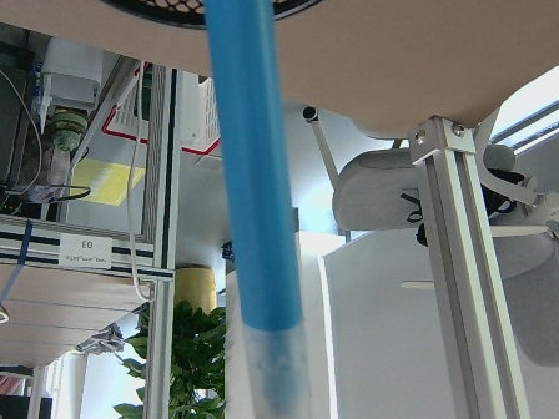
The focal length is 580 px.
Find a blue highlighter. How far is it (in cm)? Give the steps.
Location: (251, 187)
Endpoints: (225, 175), (287, 169)
Size in pixels = √((287 - 225)² + (175 - 169)²) = 62 px
Real size ≈ 1.2 cm
Distance from the camera = focal length × real size / size in pixels = 580 × 1.2 / 62 = 11.2 cm
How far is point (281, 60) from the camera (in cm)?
36.0
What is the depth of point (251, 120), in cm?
10.8
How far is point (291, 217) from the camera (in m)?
0.118
